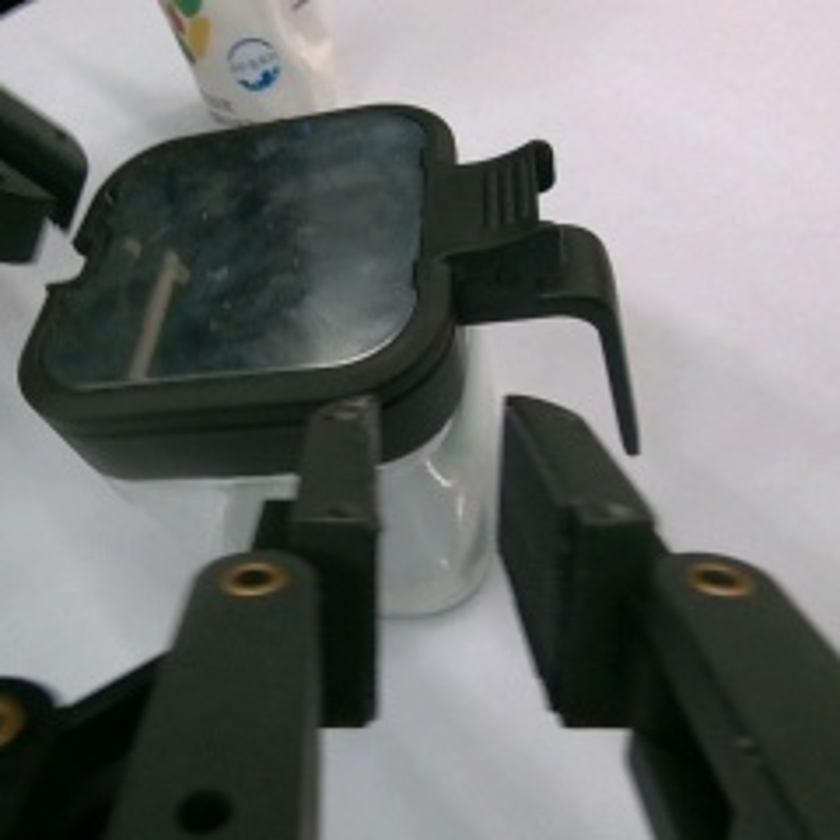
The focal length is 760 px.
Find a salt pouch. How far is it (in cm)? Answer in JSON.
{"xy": [253, 43], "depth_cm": 25.7}
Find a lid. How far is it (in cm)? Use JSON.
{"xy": [295, 243], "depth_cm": 13.2}
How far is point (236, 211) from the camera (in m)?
0.14
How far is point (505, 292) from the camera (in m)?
0.12
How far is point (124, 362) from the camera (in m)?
0.13
